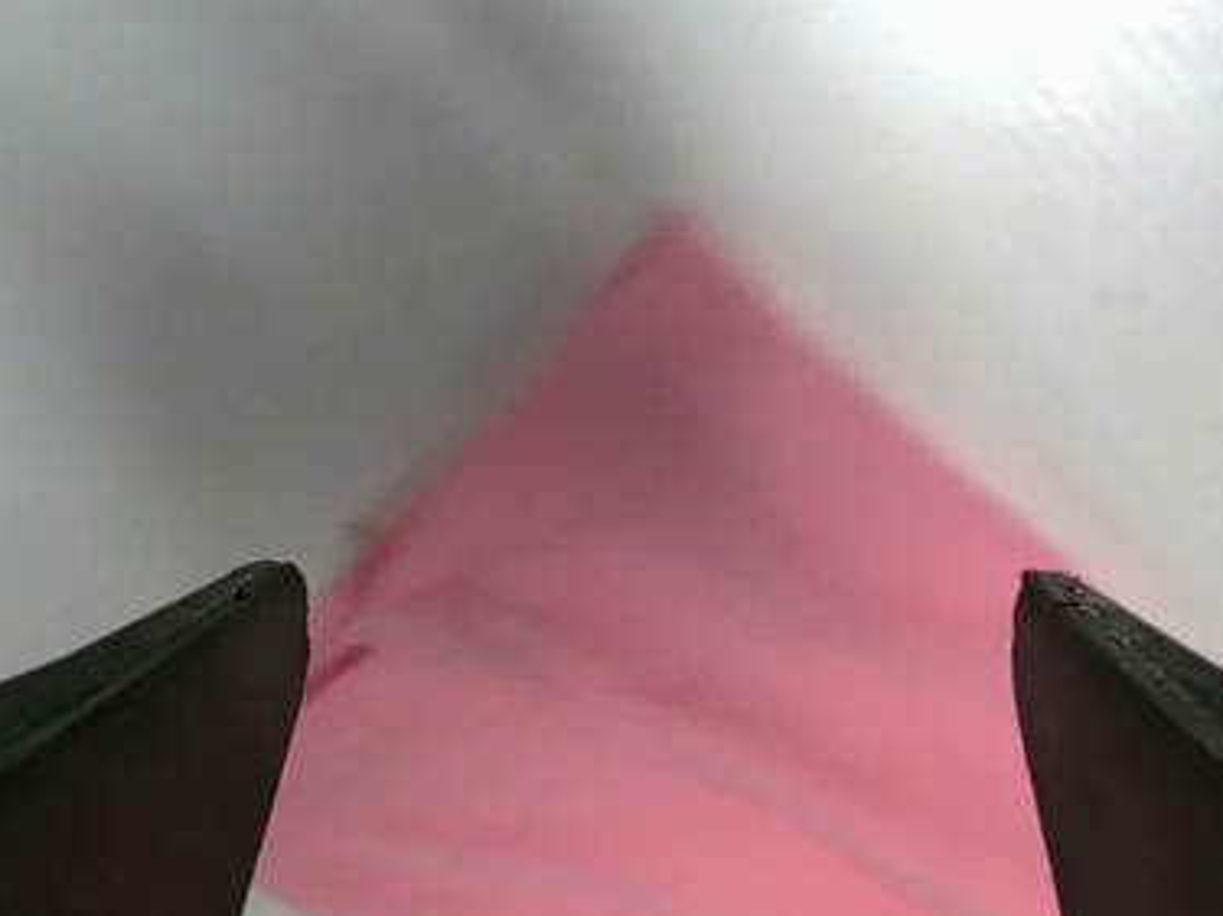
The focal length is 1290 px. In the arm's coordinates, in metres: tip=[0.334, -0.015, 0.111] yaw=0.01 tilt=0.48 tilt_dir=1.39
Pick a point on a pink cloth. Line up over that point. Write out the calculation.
Pink cloth: at (653, 774)
Spot straight below the gripper: (622, 327)
Error right in the picture ≈ 0.005 m
Error up in the picture ≈ -0.106 m
Picture right, in the arm's axes = (cos(yaw), sin(yaw)) = (cos(0.01), sin(0.01)) = (1.000, 0.010)
Picture up, in the arm's axes = (-sin(yaw), cos(yaw)) = (-0.010, 1.000)
Move = error right × picture right + error up × picture up = 0.005 × (1.000, 0.010) + (-0.106) × (-0.010, 1.000) = (0.006, -0.106) m
Goal = tip + move = (0.334, -0.015) + (0.006, -0.106) = (0.340, -0.121) m
Distance to move = √(0.006² + (-0.106)²) = 0.106 m
Lined up to begin with (within 0.02 m)? 0.106 ≥ 0.02, so no
